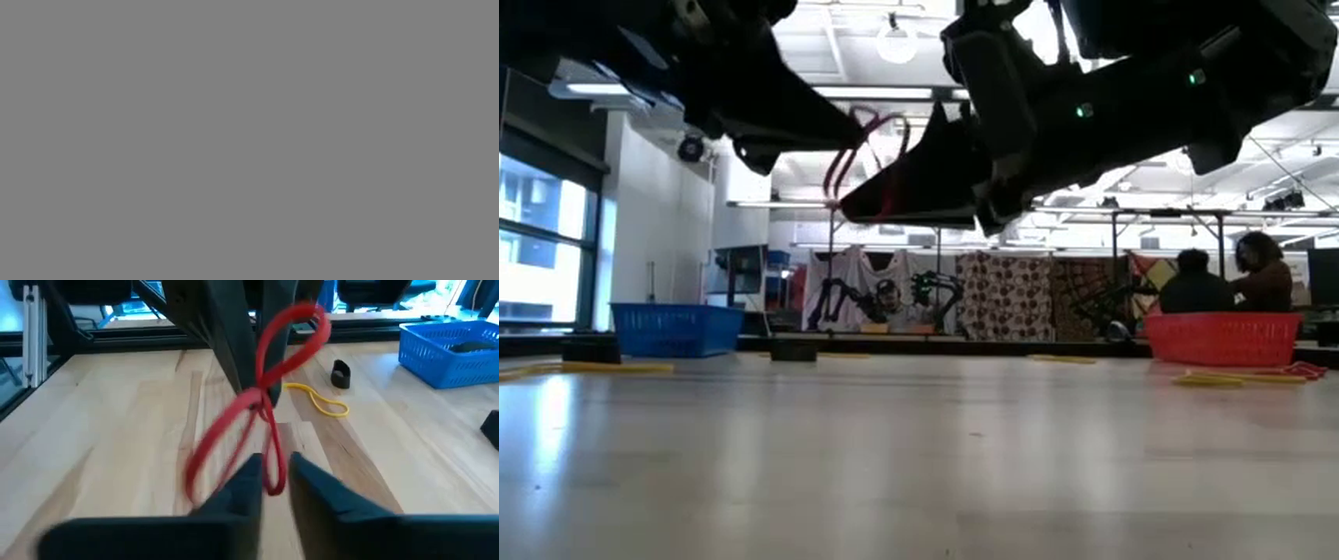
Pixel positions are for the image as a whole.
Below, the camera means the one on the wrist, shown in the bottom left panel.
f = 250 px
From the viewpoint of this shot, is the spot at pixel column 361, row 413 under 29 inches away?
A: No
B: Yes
B: Yes
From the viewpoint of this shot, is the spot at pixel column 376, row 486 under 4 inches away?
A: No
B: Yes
A: No
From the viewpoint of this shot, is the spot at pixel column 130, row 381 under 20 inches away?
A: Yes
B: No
A: Yes
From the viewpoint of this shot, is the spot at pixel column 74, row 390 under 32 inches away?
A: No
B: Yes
B: Yes
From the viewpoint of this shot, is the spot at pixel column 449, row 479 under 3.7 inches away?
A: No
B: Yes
A: No
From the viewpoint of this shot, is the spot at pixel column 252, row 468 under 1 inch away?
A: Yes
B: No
B: No
